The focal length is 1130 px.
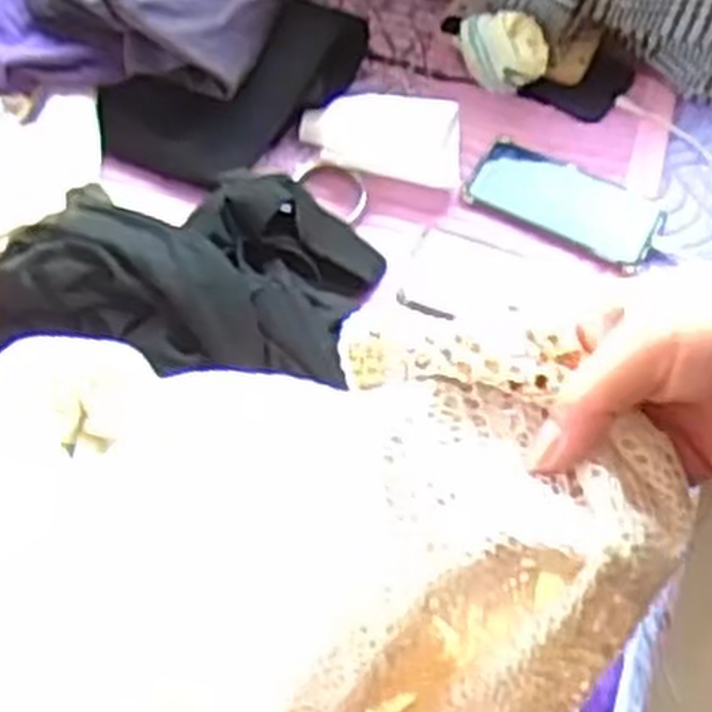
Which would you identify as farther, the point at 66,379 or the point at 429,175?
the point at 429,175

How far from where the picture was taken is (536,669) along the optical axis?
0.392 m

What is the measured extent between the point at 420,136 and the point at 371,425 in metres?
0.586

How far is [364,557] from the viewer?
15.62 inches

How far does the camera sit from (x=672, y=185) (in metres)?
0.950

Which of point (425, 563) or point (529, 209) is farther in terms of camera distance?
point (529, 209)

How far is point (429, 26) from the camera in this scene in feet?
3.422

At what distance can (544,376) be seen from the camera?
1.223 feet

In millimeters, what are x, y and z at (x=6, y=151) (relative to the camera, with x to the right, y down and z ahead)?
(-283, -165, 893)

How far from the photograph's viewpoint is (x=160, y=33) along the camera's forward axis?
0.896 metres

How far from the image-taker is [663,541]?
0.365 metres

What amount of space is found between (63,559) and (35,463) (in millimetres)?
75

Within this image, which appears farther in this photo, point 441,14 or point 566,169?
point 441,14

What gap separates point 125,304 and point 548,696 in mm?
447

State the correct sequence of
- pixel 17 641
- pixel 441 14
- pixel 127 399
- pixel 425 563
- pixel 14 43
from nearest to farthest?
pixel 425 563, pixel 17 641, pixel 127 399, pixel 14 43, pixel 441 14

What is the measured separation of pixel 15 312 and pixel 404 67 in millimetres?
430

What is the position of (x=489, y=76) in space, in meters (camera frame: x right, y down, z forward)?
(0.117, -0.246, 0.983)

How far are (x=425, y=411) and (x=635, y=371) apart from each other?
0.232ft

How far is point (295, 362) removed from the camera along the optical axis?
765 millimetres

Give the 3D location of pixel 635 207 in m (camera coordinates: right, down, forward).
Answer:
(0.231, -0.123, 0.933)

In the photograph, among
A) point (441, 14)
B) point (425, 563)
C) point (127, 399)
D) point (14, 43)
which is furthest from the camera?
point (441, 14)

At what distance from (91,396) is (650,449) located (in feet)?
1.526

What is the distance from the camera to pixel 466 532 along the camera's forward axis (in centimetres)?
36.1
